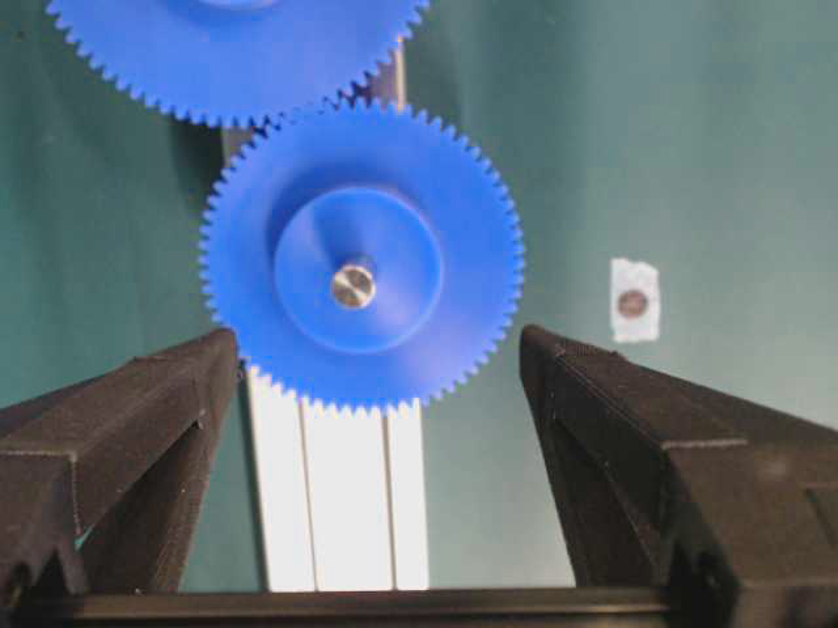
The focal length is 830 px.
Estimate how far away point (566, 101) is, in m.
0.298
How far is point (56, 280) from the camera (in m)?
0.322
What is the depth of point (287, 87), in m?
0.252
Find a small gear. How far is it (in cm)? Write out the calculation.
Pixel: (362, 249)
Edges: (202, 254), (523, 254)
Apparent span = 523 - 202 = 321 px
Real span ≈ 10.1 cm
Depth = focal length × real span / apparent span = 830 × 10.1 / 321 = 26.1 cm
